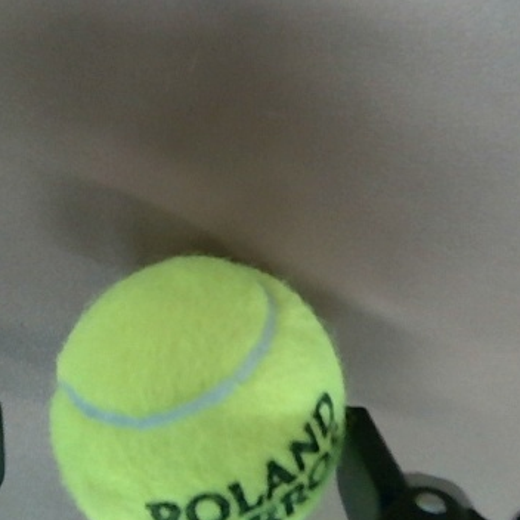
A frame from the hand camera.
Question: Determine how far the end effector tips are from the tennis ball at 198,405. Answer in cm. Don't use digits.
Answer: six centimetres

